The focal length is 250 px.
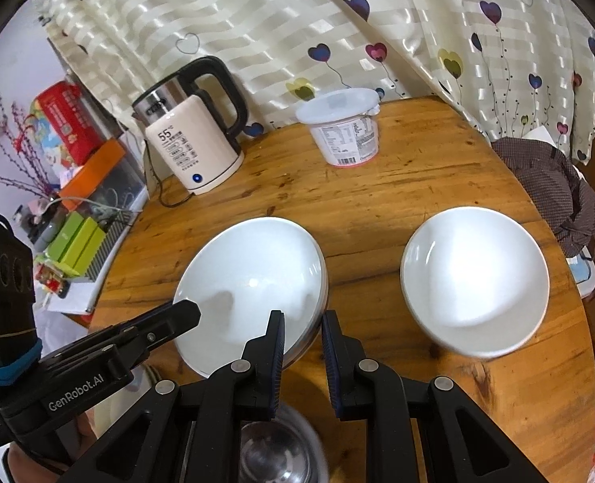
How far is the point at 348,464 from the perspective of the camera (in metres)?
0.126

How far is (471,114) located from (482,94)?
0.066 meters

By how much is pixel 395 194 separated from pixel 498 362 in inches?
8.40

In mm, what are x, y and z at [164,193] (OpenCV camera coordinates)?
(-342, -128, 568)

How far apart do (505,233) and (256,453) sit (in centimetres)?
26.1

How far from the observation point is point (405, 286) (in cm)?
14.2

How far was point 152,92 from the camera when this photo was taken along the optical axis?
315 millimetres

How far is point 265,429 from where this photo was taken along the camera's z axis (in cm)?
14.9

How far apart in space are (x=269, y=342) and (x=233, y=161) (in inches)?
17.12

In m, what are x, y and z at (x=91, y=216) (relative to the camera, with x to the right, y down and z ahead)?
(-0.600, -0.082, 0.534)

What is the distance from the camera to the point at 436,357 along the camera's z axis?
15.4cm

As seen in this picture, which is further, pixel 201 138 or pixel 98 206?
pixel 98 206

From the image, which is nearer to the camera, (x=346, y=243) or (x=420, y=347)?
(x=420, y=347)

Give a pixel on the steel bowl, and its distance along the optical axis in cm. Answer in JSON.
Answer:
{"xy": [276, 463], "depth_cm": 13.8}

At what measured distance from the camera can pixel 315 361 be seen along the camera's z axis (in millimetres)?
192

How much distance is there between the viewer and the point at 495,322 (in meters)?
0.125

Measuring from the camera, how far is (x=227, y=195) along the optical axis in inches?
16.41

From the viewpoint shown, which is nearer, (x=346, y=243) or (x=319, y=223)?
(x=346, y=243)
